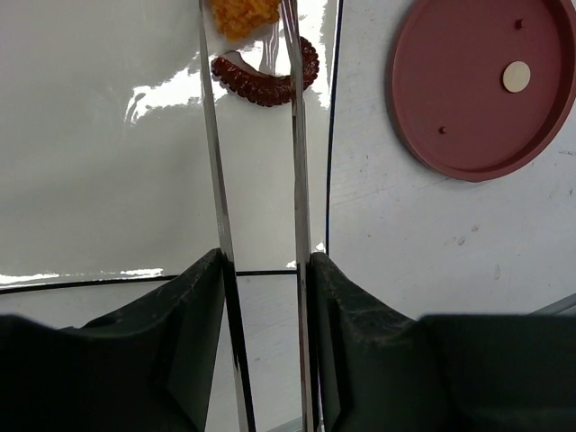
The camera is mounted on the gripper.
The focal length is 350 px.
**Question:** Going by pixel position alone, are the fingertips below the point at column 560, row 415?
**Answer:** no

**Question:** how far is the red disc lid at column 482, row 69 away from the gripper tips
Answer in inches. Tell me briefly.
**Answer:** approx 8.6 inches

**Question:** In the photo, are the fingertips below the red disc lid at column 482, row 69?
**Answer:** yes

